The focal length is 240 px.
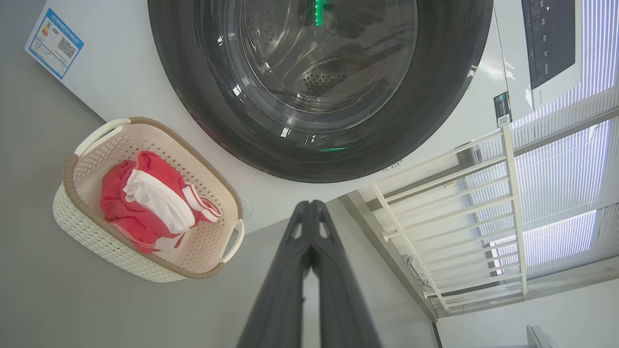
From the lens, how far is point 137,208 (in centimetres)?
37.3

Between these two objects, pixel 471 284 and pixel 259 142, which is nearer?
pixel 259 142

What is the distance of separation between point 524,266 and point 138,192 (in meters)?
3.131

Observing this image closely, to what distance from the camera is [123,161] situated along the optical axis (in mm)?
466

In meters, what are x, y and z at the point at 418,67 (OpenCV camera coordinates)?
(0.171, -0.192, 0.370)

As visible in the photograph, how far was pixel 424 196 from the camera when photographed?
6.288 feet

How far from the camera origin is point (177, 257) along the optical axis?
514 millimetres

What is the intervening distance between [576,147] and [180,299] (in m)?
2.340

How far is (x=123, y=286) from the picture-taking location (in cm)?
42.2

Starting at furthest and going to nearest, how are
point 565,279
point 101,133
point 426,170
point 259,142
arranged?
point 565,279, point 426,170, point 259,142, point 101,133

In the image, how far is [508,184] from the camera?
164.0 cm

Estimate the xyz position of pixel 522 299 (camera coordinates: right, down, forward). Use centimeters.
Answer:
(233.1, 123.3, 251.2)

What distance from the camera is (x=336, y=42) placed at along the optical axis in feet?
1.327

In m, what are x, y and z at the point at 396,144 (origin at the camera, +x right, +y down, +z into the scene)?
(0.158, -0.081, 0.433)

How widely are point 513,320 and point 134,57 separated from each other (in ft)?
12.056

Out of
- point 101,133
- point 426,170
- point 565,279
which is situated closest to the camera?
point 101,133

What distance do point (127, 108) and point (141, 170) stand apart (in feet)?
0.455

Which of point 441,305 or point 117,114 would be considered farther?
point 441,305

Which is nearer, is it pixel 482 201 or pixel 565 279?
pixel 482 201

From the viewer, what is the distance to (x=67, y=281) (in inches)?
14.11

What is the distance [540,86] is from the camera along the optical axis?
395 millimetres

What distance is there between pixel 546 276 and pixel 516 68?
327.5 cm

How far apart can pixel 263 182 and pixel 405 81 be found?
1.183ft
